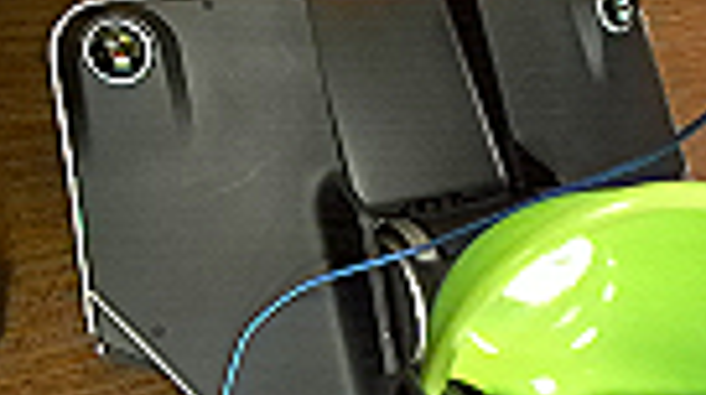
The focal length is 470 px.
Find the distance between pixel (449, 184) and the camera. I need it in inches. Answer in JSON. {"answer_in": 20}
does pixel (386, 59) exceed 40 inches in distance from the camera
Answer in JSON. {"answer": false}
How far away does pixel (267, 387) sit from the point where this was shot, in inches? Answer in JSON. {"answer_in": 15}
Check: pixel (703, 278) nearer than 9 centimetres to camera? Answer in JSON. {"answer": false}
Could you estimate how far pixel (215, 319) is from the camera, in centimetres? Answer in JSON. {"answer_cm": 38}
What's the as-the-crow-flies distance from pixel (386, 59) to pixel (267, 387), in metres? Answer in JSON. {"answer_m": 0.35}
